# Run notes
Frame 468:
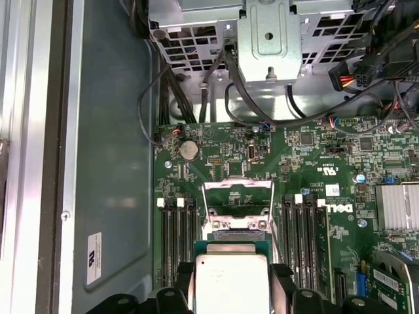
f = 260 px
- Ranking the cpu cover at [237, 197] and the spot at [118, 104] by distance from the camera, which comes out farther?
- The cpu cover at [237, 197].
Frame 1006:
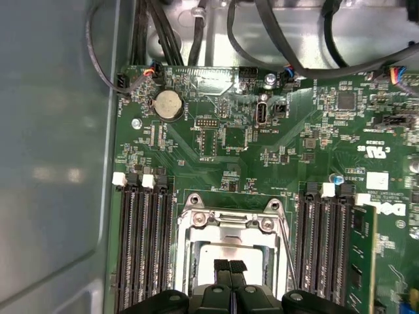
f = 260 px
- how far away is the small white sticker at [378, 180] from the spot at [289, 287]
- Approx. 94 millimetres.
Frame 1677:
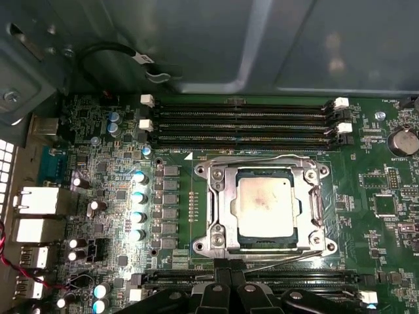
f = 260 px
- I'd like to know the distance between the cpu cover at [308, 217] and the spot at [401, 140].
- Approx. 99 millimetres.
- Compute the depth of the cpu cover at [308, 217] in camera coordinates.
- Approx. 184 millimetres.
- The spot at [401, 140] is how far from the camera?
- Approx. 200 millimetres.
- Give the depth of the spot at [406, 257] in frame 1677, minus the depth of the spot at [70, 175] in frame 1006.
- 38 millimetres.
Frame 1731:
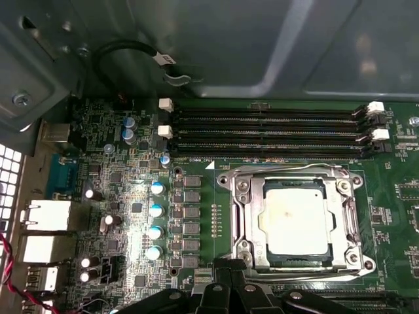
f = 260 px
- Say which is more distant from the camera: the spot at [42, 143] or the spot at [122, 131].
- The spot at [122, 131].
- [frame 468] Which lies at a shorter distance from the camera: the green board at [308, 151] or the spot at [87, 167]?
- The spot at [87, 167].
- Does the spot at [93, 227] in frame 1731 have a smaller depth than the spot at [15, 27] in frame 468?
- Yes.
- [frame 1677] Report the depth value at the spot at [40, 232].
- Approx. 158 millimetres.
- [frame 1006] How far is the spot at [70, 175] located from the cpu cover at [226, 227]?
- Approx. 102 millimetres.
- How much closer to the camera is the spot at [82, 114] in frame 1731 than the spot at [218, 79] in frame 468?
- 107 millimetres.
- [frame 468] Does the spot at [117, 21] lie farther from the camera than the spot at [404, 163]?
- No.
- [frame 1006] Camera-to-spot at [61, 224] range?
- Approx. 142 millimetres.
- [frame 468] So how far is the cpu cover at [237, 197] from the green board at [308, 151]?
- Approx. 87 millimetres.
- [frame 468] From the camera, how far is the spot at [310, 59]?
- Approx. 272 millimetres.
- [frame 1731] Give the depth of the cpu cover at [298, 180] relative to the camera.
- Approx. 180 millimetres.
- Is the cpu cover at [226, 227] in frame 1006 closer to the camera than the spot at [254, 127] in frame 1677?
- Yes.
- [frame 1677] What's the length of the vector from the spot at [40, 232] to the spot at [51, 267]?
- Approx. 31 millimetres.
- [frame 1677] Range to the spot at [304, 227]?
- Approx. 182 millimetres.
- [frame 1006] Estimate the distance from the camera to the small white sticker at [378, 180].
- Approx. 171 millimetres.
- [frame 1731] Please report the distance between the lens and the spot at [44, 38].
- Approx. 117 millimetres.
